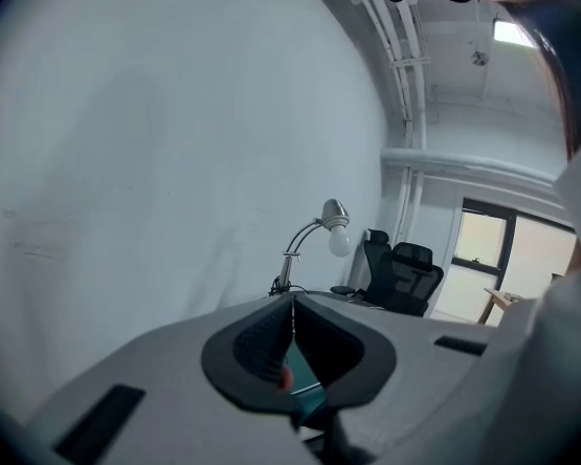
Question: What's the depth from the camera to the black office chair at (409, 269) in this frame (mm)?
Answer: Approximately 1108 millimeters.

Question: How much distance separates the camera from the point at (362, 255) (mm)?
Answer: Approximately 2142 millimeters.

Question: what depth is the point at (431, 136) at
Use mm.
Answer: Approximately 1629 millimeters.

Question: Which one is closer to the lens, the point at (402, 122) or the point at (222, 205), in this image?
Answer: The point at (222, 205).

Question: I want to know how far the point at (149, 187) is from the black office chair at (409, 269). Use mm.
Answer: Approximately 1631 millimeters.

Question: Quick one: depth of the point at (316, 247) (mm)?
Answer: Approximately 1078 millimeters.

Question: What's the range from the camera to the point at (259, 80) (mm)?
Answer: Approximately 453 millimeters.

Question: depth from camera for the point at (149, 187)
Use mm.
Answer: Approximately 342 millimeters.

